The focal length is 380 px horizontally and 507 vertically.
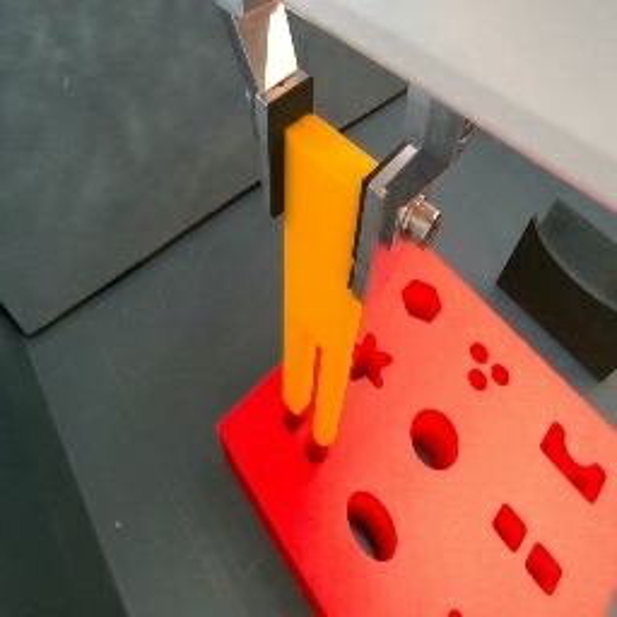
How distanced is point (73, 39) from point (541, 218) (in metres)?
0.530

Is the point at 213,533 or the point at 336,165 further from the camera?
the point at 213,533

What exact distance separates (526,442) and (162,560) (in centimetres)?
27.8

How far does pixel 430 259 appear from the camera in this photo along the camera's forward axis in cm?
35.5

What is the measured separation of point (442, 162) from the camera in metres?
0.108

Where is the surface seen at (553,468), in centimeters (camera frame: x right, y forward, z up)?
(18.2, 27.1, -8.6)

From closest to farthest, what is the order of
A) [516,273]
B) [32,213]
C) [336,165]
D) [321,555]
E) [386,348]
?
[336,165], [321,555], [386,348], [32,213], [516,273]

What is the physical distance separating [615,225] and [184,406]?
0.528 metres

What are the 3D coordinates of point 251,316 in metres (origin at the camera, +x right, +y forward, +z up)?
(-0.049, 0.377, -0.004)

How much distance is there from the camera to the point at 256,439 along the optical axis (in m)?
0.271

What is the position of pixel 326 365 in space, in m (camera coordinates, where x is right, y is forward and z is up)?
(0.013, 0.188, -0.020)

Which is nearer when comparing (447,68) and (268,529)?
(447,68)

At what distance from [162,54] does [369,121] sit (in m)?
0.282

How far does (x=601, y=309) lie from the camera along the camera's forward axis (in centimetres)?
33.6

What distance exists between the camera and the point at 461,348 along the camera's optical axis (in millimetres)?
313

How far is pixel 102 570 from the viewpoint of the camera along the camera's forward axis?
26.3 centimetres

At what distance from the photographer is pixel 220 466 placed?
310mm

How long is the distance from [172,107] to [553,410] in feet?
1.348

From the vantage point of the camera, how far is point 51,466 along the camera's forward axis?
28.0cm

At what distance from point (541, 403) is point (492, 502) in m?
0.080

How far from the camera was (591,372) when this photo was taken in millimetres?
365

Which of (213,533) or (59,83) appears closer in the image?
(213,533)

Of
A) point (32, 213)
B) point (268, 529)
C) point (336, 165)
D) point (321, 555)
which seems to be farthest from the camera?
point (32, 213)
